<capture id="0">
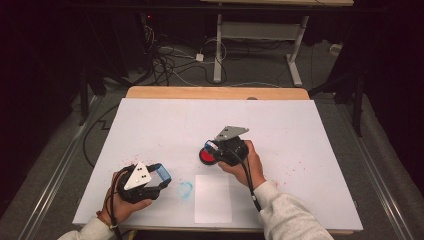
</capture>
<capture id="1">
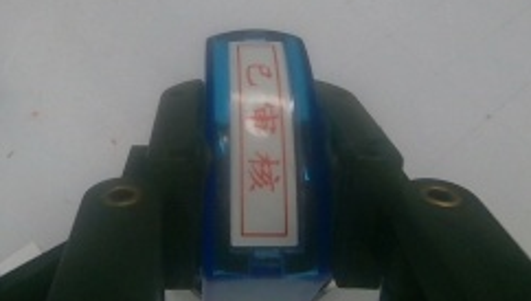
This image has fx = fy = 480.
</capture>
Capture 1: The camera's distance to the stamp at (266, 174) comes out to 88 mm.
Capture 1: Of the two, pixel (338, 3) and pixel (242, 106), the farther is pixel (338, 3).
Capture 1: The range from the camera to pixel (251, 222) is 86 mm.
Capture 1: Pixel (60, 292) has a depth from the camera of 54 mm.
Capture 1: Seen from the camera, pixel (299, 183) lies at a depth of 89 mm.
